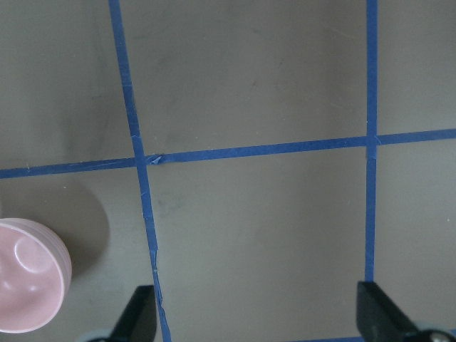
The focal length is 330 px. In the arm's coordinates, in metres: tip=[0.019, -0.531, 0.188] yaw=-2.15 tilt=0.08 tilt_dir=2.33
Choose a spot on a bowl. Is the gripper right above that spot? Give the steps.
Bowl: pixel (35, 263)
Going straight down, the gripper lands at: (245, 195)
Offset right in the picture ~ -0.237 m
Offset up in the picture ~ -0.078 m
Picture right, in the arm's axes = (cos(yaw), sin(yaw)) = (cos(-2.15), sin(-2.15)) = (-0.547, -0.837)
Picture up, in the arm's axes = (-sin(yaw), cos(yaw)) = (0.837, -0.547)
Move = offset right * picture right + offset up * picture up = -0.237 * (-0.547, -0.837) + (-0.078) * (0.837, -0.547) = (0.064, 0.241) m
New position = tip + move = (0.019, -0.531) + (0.064, 0.241) = (0.083, -0.290) m
Distance to move = sqrt(0.064**2 + 0.241**2) = 0.249 m
Lined up (within 0.02 m)? 0.249 >= 0.02, so no
